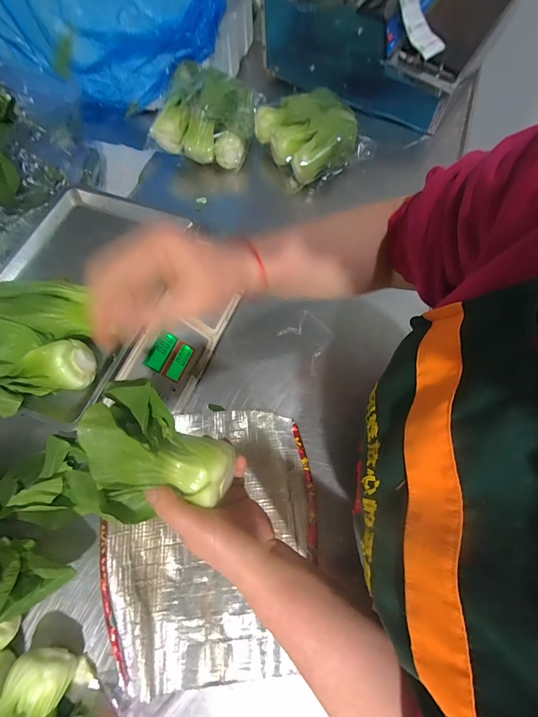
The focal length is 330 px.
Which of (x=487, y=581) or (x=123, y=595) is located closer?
(x=487, y=581)

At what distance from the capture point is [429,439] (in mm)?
220

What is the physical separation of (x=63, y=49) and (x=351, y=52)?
58.2cm

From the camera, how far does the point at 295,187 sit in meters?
0.641

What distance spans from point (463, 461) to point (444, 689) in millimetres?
117

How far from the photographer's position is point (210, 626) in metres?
0.385

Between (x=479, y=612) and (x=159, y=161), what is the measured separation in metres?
0.828

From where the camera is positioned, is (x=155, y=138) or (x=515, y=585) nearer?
(x=515, y=585)

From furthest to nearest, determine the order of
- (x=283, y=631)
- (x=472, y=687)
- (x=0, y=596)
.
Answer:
1. (x=0, y=596)
2. (x=283, y=631)
3. (x=472, y=687)

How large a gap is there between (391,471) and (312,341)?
0.301m

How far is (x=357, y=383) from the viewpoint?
1.635 ft

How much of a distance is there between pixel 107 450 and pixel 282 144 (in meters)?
0.622

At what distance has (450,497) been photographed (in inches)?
8.10

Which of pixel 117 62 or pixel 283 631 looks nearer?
pixel 283 631

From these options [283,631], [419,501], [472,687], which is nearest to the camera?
[472,687]

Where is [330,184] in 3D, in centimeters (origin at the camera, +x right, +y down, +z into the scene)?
(12.4, -35.4, 67.2)

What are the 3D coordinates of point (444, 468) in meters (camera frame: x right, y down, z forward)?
(0.112, 0.070, 0.212)

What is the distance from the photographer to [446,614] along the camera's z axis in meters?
0.180

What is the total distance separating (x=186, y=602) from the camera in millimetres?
395

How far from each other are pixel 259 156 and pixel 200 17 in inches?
9.41

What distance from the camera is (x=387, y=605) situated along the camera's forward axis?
0.223 m

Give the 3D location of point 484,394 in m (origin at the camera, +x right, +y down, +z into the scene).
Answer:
(0.127, 0.021, 0.196)

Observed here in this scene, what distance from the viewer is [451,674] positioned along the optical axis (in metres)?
0.171
